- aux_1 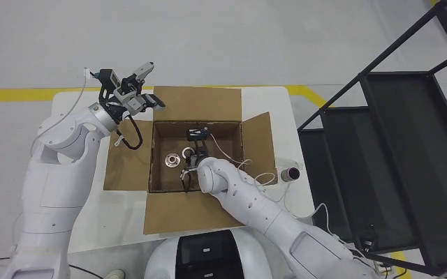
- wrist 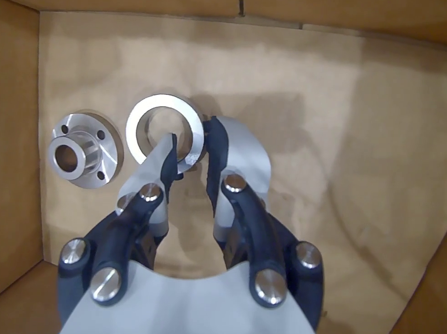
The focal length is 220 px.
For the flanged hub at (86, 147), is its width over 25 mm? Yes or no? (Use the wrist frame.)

Yes

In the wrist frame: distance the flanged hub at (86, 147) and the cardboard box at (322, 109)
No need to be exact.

~145 mm

